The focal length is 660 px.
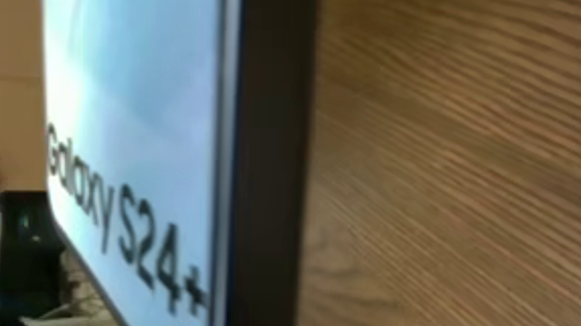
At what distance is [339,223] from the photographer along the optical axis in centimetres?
35.9

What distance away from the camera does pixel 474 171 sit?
0.937ft

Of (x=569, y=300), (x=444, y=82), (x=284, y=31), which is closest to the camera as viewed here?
(x=284, y=31)

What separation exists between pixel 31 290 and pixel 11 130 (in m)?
2.748

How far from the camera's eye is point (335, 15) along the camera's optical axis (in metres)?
0.366

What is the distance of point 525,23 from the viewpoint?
0.878 ft

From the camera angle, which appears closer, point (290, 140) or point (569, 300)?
point (290, 140)

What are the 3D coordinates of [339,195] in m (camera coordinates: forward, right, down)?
(0.359, 0.024, 0.018)

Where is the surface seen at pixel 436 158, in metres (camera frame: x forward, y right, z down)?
(0.304, 0.062, -0.001)

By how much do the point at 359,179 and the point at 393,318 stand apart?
7.2 centimetres

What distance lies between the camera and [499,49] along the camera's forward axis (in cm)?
27.7

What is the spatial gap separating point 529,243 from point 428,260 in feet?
0.172

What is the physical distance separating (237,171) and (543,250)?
0.737ft

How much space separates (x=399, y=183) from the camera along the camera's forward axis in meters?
0.321

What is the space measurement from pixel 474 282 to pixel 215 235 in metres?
0.242

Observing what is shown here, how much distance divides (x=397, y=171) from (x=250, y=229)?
0.882 feet

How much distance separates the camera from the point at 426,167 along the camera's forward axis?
0.308 meters

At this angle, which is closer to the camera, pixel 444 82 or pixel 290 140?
pixel 290 140

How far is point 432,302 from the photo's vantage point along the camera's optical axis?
0.992ft

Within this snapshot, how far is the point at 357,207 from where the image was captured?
34.6 cm

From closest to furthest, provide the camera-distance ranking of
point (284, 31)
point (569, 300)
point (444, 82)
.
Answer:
1. point (284, 31)
2. point (569, 300)
3. point (444, 82)

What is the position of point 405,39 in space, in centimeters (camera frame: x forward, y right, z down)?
(32.0, 5.1, -5.7)

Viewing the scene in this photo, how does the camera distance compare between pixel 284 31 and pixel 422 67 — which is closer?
pixel 284 31
